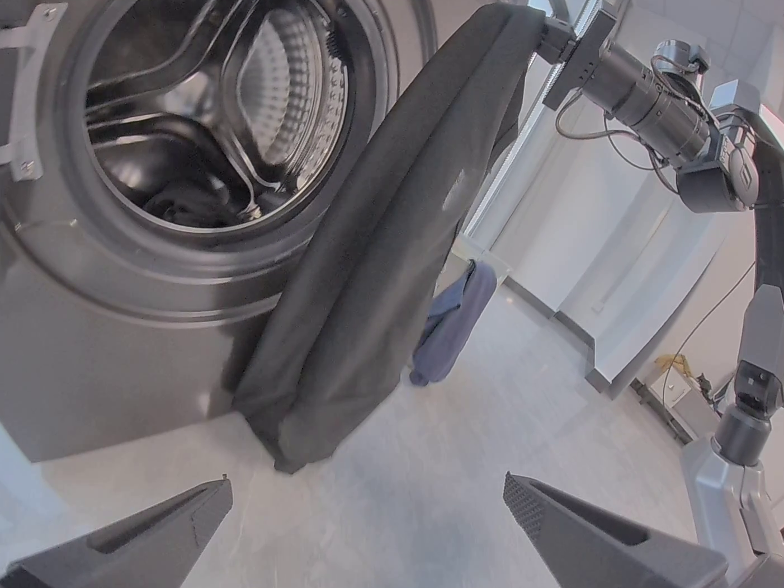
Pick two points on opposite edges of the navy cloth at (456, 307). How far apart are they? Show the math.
Real span ≈ 35.2 cm
Edge pixels: (414, 384), (482, 262)
Apparent span = sqrt((482 - 414)^2 + (384 - 262)^2) = 140 px
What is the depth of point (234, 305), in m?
0.34
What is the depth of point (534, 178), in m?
1.79
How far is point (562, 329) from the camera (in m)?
2.20
